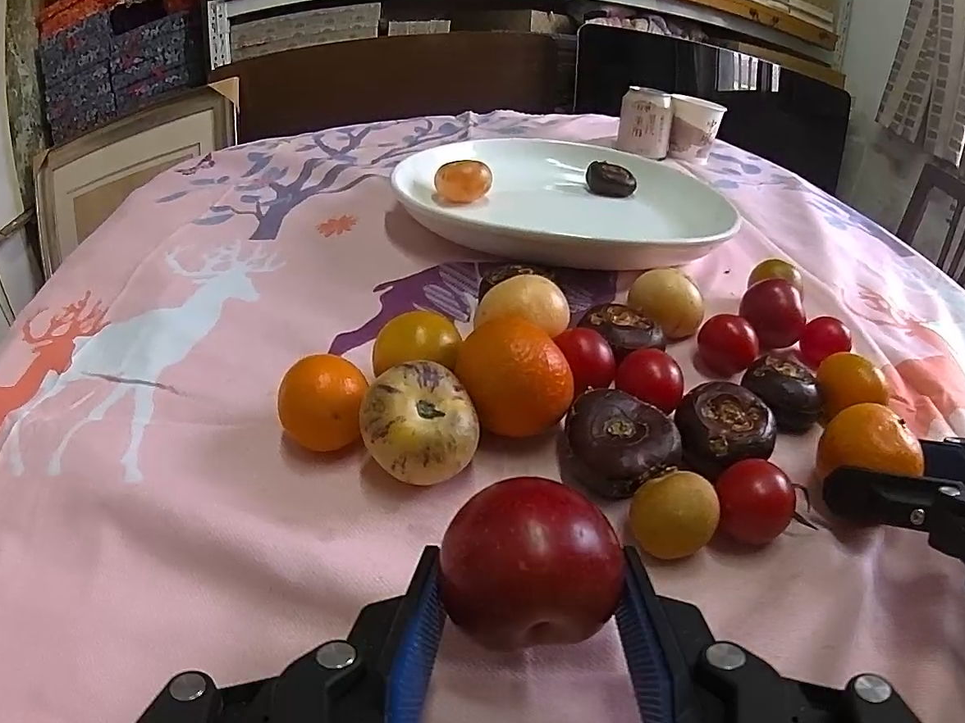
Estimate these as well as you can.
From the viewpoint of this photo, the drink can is 515 millimeters away.
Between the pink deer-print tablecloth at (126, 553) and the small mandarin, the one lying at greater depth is the small mandarin.
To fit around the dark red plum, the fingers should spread 40 millimeters.
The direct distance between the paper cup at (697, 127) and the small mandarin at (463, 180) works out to 376 millimeters.
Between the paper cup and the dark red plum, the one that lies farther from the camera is the paper cup.
